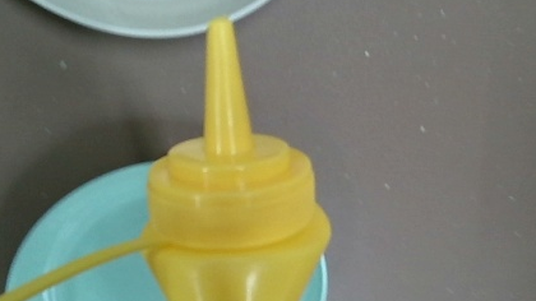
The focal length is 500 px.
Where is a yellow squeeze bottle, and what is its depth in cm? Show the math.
Location: (238, 231)
Opposite edges: (157, 280), (328, 224)
Apparent size = sqrt((328 - 157)**2 + (280 - 224)**2) = 180 px
Physical size ~ 4.2 cm
Distance from the camera = focal length * physical size / apparent size = 500 * 4.2 / 180 = 11.7 cm
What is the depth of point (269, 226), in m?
0.111
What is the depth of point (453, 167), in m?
0.362
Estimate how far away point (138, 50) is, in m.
0.271
